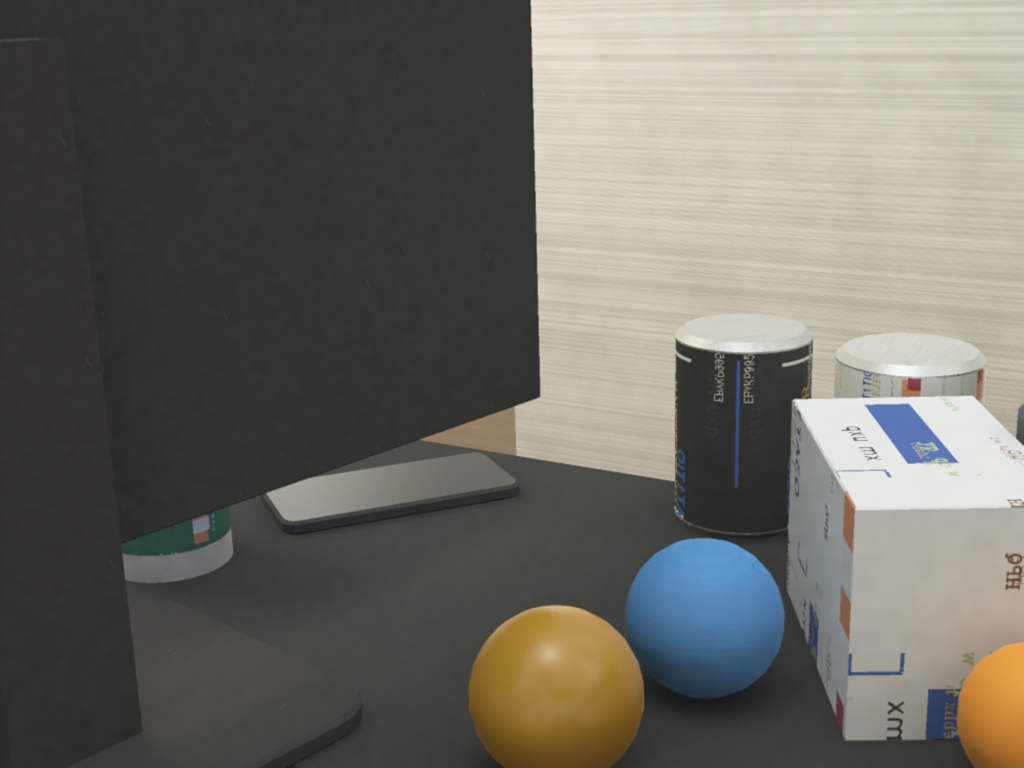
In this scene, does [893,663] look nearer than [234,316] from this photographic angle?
Yes

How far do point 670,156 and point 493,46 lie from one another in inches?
19.28

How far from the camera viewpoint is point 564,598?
27.18 inches

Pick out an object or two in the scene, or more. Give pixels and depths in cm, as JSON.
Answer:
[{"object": "can", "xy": [737, 421], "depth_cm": 73.5}]

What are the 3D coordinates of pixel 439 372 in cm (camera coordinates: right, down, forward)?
(-3.6, -0.6, 68.8)

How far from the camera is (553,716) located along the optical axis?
497 mm

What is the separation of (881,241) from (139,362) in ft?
2.24

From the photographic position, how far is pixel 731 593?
22.08 inches

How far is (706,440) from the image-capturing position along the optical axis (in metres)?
0.75

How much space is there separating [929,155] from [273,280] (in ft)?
2.03

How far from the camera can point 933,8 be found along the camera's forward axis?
101.3 cm

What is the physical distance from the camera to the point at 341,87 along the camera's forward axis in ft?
2.01

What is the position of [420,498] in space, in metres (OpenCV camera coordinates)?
(-0.053, 0.066, 0.807)

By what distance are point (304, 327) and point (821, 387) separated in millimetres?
618

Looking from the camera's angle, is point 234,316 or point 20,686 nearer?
point 20,686

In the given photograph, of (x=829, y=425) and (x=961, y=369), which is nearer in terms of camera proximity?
(x=829, y=425)

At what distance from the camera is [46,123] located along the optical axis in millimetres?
484

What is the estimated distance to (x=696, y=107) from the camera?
1124 millimetres
